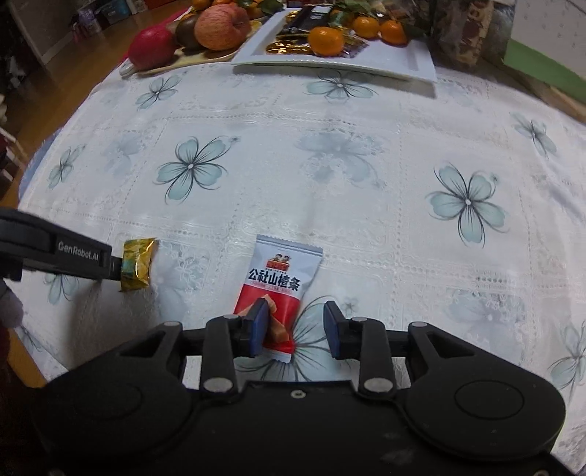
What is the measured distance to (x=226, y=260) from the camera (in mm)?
196

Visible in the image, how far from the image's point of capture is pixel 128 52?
0.954 ft

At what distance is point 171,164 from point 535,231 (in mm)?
351

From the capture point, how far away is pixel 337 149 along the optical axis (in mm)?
228

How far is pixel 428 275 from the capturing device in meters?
0.178

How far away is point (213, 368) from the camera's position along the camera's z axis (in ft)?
0.206

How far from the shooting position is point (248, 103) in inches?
10.41

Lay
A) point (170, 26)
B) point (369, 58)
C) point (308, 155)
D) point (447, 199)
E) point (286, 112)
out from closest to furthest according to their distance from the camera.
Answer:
point (447, 199) < point (308, 155) < point (286, 112) < point (369, 58) < point (170, 26)

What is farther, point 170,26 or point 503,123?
point 170,26

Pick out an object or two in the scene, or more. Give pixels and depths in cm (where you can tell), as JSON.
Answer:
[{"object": "apple", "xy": [221, 27], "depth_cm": 27.4}, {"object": "white snack tray", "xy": [385, 62]}]

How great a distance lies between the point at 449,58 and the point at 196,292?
41.0cm

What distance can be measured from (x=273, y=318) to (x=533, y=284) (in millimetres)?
208

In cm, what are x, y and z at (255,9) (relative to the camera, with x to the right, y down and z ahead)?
(-7.6, -39.6, 34.1)

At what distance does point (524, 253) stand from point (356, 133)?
185 mm

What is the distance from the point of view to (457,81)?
0.264 meters

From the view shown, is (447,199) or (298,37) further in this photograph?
(298,37)

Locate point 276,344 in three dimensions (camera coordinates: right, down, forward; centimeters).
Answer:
(-1.5, 6.5, 16.2)

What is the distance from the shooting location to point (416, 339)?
80mm
